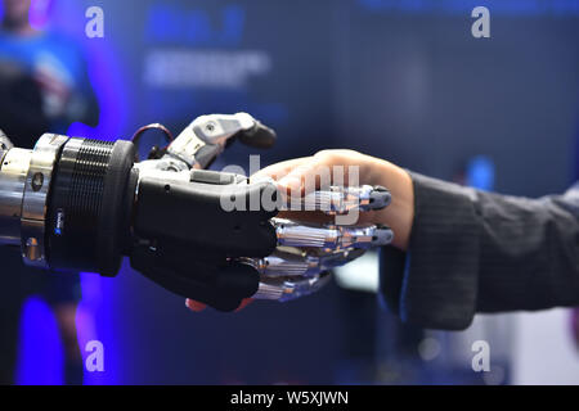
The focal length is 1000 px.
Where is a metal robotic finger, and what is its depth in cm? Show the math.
Location: (301, 261)
Opposite edges: (246, 262), (363, 253)
Size in pixels = √((363 − 246)² + (262 − 253)²) = 117 px
Real size ≈ 8.2 cm
Depth = focal length × real size / size in pixels = 1000 × 8.2 / 117 = 70.1 cm
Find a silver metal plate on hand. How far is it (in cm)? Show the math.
Location: (37, 199)
Opposite edges: (28, 265), (48, 134)
Size in pixels = √((48 − 28)² + (265 − 134)²) = 133 px
Real size ≈ 8.6 cm
Depth = focal length × real size / size in pixels = 1000 × 8.6 / 133 = 64.7 cm
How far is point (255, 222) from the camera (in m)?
0.64
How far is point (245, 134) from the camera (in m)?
0.74
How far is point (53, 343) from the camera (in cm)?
80.2
